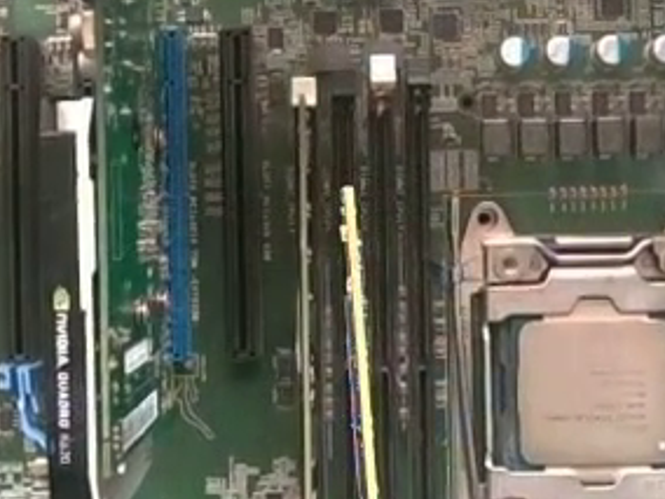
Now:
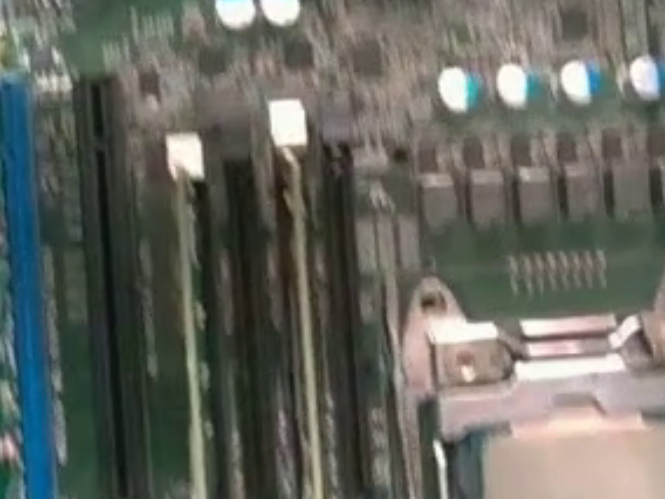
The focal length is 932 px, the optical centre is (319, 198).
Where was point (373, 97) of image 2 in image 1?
[448, 55]
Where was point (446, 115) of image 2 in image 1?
[505, 72]
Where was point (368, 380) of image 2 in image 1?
[433, 274]
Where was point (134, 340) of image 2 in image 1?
[255, 233]
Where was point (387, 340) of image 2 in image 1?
[449, 244]
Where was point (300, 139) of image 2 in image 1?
[391, 85]
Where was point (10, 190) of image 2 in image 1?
[170, 112]
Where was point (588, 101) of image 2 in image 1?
[619, 66]
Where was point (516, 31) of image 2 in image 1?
[564, 8]
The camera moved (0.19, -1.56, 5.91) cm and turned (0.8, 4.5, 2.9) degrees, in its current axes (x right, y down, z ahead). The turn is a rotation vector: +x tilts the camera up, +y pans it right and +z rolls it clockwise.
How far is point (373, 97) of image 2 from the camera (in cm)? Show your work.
Match in image 1: (448, 55)
Lens distortion: small
Without the rotation = (448, 55) rotated by (-0.8, -4.5, -2.9) degrees = (367, 65)
Parallax in y = 65 - 97 = -32 px
Pixels from centre = 65 - 198 = -133 px
Depth = (focal length * move down - pixels from centre * move ahead) / parallax = (932 * (-1.56) - (-133) * 5.91) / (-32) = (-1453.92 - (-786.03)) / (-32) = -667.89 / (-32) = 20.9 cm
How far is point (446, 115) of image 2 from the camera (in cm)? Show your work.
Match in image 1: (505, 72)
Lens distortion: small
Without the rotation = (505, 72) rotated by (-0.8, -4.5, -2.9) degrees = (424, 79)
Parallax in y = 79 - 115 = -36 px
Pixels from centre = 79 - 198 = -119 px
Depth = (focal length * move down - pixels from centre * move ahead) / parallax = (932 * (-1.56) - (-119) * 5.91) / (-36) = (-1453.92 - (-703.29)) / (-36) = -750.63 / (-36) = 20.9 cm
